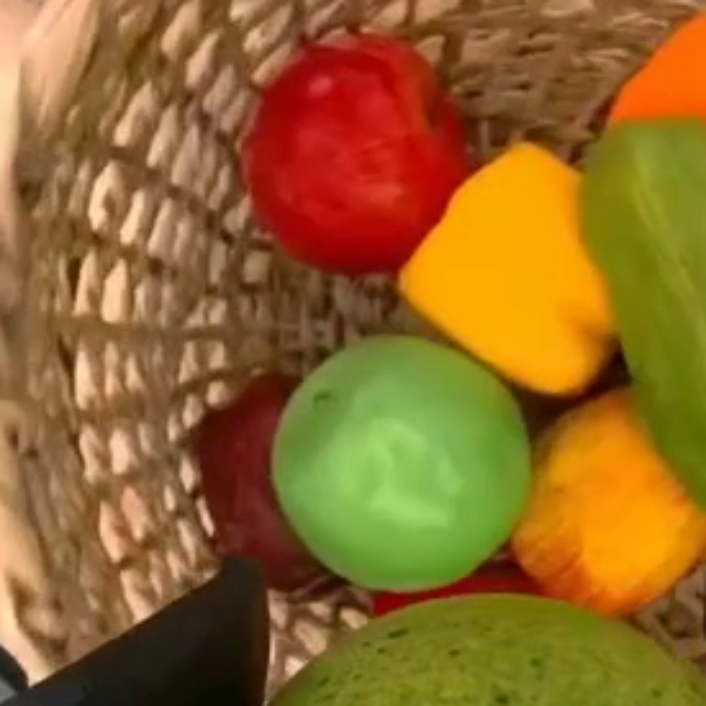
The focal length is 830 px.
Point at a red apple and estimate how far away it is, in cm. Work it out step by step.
Position in the image: (358, 152)
Endpoints: (282, 245), (424, 60)
Apparent size = sqrt((424 - 282)**2 + (245 - 60)**2) = 233 px
True size ~ 7.8 cm
Depth = focal length * true size / apparent size = 830 * 7.8 / 233 = 27.8 cm
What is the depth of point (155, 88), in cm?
24.4
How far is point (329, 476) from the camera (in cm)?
25.0
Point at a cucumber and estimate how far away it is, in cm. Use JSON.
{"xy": [671, 234], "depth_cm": 21.6}
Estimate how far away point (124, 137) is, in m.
0.241
